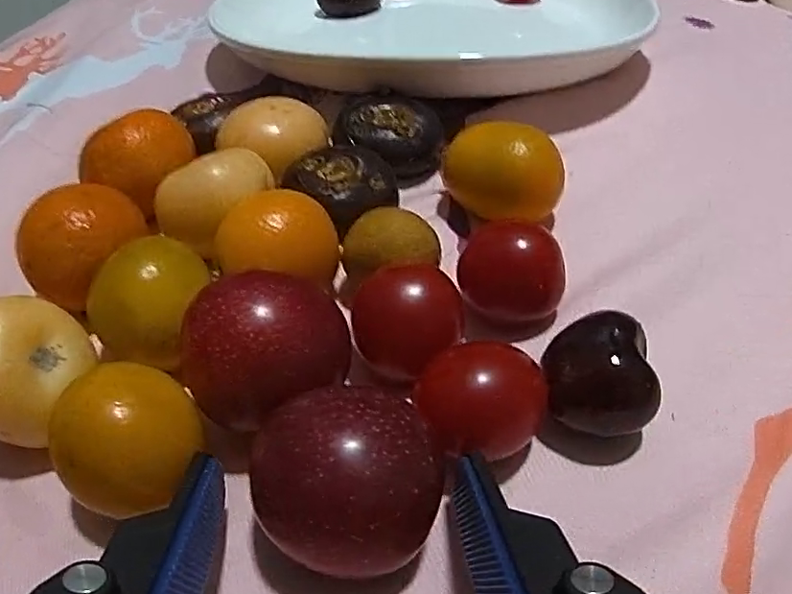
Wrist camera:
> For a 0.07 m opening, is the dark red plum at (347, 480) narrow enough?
Yes
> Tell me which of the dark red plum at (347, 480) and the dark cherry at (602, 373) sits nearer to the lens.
The dark red plum
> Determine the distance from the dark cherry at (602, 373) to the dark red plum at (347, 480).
6.5 cm
